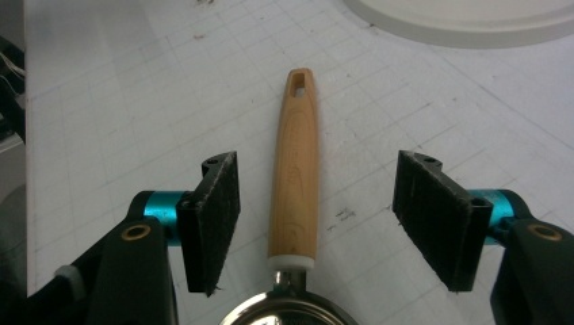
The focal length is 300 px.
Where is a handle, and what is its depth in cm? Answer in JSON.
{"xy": [295, 178], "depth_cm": 14.3}
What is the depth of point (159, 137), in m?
0.19
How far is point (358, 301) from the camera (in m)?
0.13
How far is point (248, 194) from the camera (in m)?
0.16
